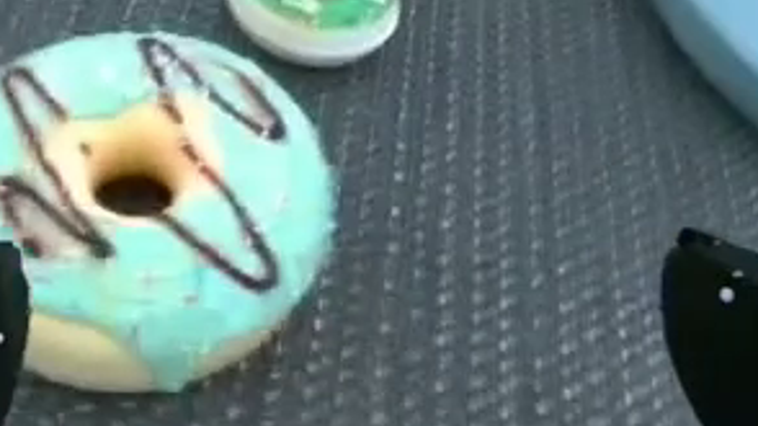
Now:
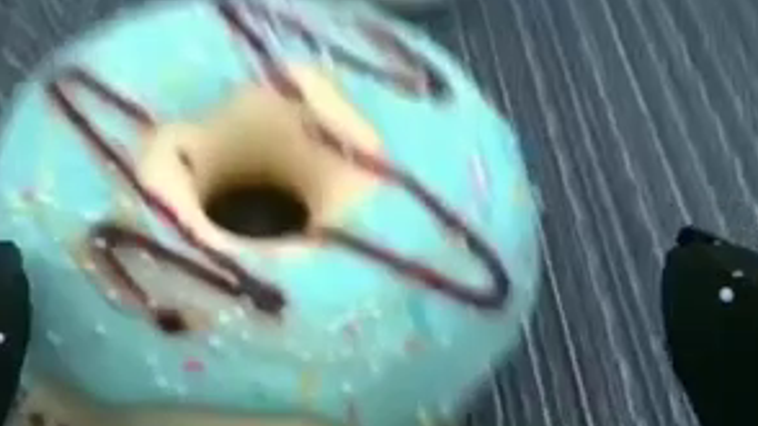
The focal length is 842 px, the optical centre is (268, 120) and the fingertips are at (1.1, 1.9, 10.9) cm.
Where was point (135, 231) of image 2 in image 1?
[27, 185]
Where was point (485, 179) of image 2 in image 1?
[289, 203]
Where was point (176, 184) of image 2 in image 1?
[71, 162]
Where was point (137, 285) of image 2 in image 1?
[18, 220]
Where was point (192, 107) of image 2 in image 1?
[95, 111]
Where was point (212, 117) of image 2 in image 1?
[110, 121]
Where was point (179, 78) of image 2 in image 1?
[91, 89]
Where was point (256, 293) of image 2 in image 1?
[95, 242]
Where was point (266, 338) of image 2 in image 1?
[90, 272]
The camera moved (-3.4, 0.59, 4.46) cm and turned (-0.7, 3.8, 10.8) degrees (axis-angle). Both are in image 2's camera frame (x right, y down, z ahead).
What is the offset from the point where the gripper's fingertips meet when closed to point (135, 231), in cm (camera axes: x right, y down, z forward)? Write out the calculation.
In image 1: (27, 185)
Lens distortion: small
With the camera's turn undone = (27, 185) rotated by (0.7, -3.8, -10.8) degrees = (-18, 226)
Disparity in x = -18 - 135 = -153 px
Pixels from centre = -18 - 268 = -286 px
Depth = (focal length * move right - pixels from centre * move ahead) / disparity = (842 * (-3.4) - (-286) * 4.46) / (-153) = (-2862.8 - (-1275.56)) / (-153) = -1587.24 / (-153) = 10.4 cm
Right of the camera = (x - centre x) * depth / focal length = (135 - 268) * 10.4 / 842 = -1.6 cm
Down from the camera = (y - centre y) * depth / focal length = (231 - 120) * 10.4 / 842 = 1.4 cm
Offset = (right, down, depth) - fingertips = (-1.6, 1.4, 10.4) - (1.1, 1.9, 10.9) = (-2.7, -0.5, -0.5) cm
Between the fingers? maybe
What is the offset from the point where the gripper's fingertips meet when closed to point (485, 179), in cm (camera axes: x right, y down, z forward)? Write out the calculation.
In image 1: (289, 203)
Lens distortion: small
With the camera's turn undone = (289, 203) rotated by (0.7, -3.8, -10.8) degrees = (248, 193)
Disparity in x = 248 - 485 = -237 px
Pixels from centre = 248 - 268 = -20 px
Depth = (focal length * move right - pixels from centre * move ahead) / disparity = (842 * (-3.4) - (-20) * 4.46) / (-237) = (-2862.8 - (-89.2)) / (-237) = -2773.6 / (-237) = 11.7 cm
Right of the camera = (x - centre x) * depth / focal length = (485 - 268) * 11.7 / 842 = 3.0 cm
Down from the camera = (y - centre y) * depth / focal length = (179 - 120) * 11.7 / 842 = 0.8 cm
Offset = (right, down, depth) - fingertips = (3.0, 0.8, 11.7) - (1.1, 1.9, 10.9) = (1.9, -1.1, 0.8) cm
Between the fingers? maybe
